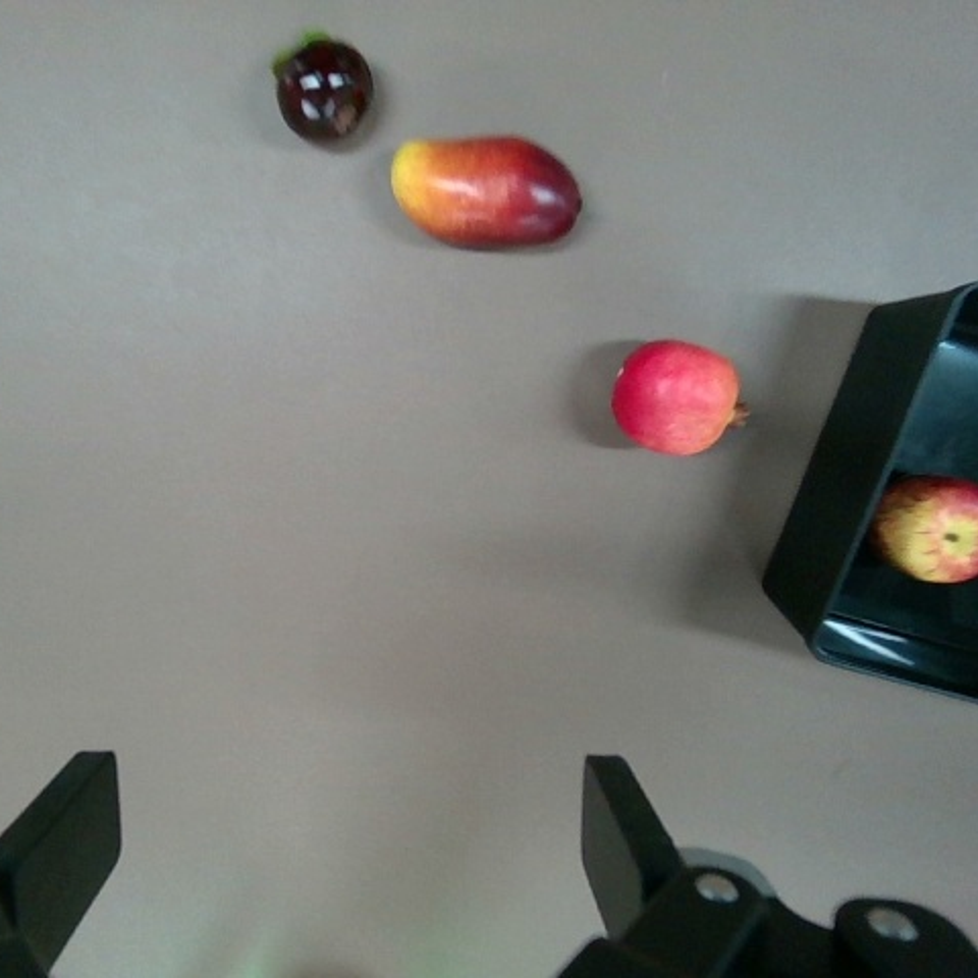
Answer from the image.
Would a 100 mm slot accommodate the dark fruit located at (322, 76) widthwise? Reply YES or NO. YES
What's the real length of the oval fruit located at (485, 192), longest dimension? 116 mm
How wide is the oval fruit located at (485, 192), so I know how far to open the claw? 65 mm
